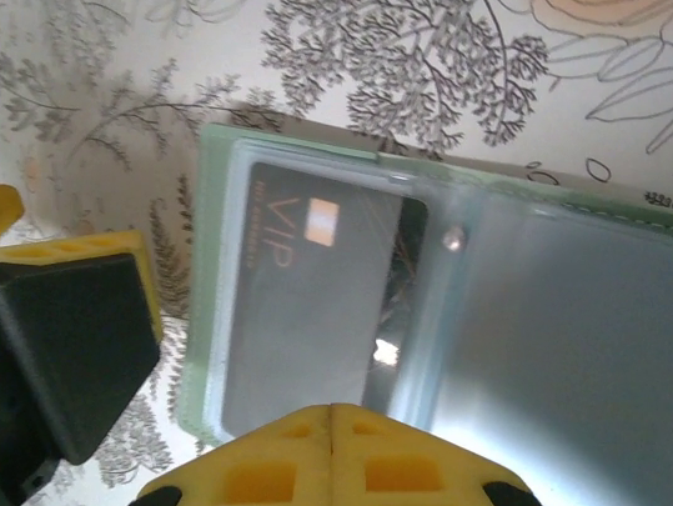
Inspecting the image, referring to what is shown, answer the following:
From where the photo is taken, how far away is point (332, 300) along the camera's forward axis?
13.5 cm

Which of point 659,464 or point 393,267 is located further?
point 393,267

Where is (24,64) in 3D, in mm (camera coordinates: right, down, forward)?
(-153, -92, 230)

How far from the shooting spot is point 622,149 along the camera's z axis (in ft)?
0.307

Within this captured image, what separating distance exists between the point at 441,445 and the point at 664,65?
78 millimetres

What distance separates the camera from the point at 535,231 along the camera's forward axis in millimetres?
103

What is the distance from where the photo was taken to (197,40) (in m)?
0.158

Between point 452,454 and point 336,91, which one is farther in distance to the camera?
point 336,91

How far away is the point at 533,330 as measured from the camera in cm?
10.6

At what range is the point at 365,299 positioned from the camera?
0.424ft

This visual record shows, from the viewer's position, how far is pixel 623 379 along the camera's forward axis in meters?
0.097

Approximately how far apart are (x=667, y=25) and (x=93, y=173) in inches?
7.83

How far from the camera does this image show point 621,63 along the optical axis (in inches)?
3.63

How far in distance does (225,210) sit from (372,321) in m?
0.063

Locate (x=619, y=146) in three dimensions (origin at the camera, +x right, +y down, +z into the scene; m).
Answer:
(0.054, -0.020, 0.094)

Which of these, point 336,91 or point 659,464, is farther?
point 336,91

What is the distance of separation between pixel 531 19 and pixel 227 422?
0.147 m

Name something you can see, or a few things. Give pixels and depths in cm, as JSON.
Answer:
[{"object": "floral cloth", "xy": [421, 55], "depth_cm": 11.5}, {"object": "metal snap stud", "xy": [455, 239], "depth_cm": 11.3}, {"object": "card holder", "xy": [546, 317], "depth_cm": 10.4}]
